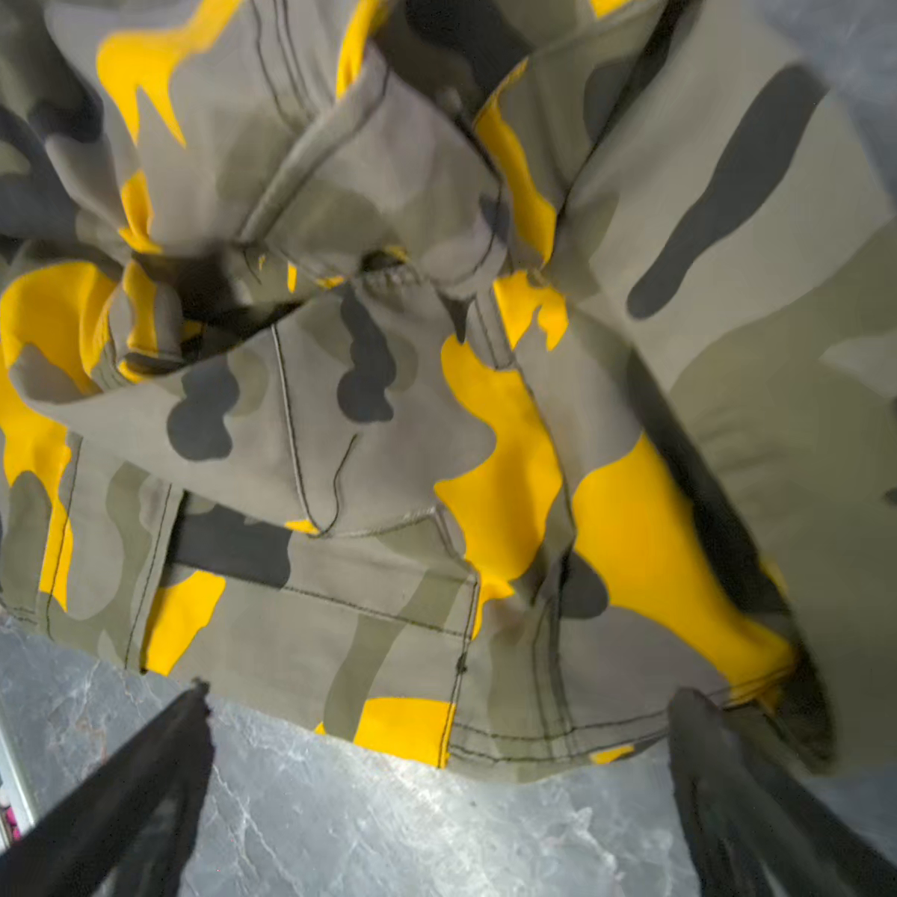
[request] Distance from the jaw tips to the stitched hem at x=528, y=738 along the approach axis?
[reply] 46 millimeters
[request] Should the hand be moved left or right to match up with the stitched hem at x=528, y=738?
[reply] right
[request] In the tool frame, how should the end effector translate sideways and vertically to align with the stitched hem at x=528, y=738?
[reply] right: 32 millimeters; down: 74 millimeters
